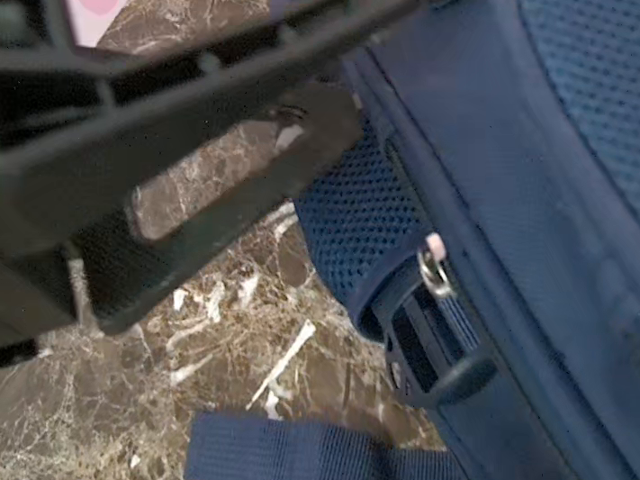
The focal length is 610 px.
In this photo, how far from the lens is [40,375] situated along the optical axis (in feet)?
1.066

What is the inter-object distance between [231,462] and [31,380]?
13.9 cm

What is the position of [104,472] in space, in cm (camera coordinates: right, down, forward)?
(-9.1, 9.4, 27.9)

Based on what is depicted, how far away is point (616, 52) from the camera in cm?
8.9

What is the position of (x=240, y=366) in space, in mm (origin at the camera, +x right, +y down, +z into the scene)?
(-32, 50, 263)

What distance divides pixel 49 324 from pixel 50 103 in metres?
0.051

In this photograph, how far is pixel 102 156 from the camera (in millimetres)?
77

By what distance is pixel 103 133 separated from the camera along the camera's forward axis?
7.4cm

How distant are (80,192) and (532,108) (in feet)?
0.216

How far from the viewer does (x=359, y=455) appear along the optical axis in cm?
21.0

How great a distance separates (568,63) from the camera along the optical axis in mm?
91

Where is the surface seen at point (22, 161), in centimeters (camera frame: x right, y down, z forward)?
(-3.1, -0.8, 6.9)

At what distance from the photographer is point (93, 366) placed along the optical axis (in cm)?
30.8

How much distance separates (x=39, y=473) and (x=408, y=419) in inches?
7.24

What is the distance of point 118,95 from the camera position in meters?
0.079

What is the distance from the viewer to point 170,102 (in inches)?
3.14
